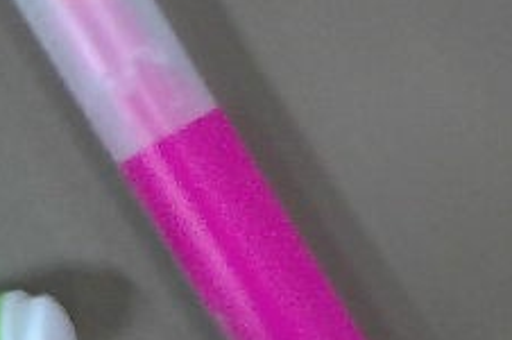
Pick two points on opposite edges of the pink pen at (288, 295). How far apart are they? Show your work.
Real size ≈ 1.4 cm
Endpoints: (226, 334), (322, 274)
Size in the image = √((322 - 226)² + (334 - 274)²) = 113 px
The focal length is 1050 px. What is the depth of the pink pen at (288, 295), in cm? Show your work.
Depth = focal length · real size / size in the image = 1050 · 1.4 / 113 = 13.0 cm
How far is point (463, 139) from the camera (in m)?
0.143
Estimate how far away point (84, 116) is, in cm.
13.2
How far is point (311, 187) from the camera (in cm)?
14.2
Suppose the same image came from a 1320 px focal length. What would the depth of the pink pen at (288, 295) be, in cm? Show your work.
Depth = focal length · real size / size in the image = 1320 · 1.4 / 113 = 16.4 cm
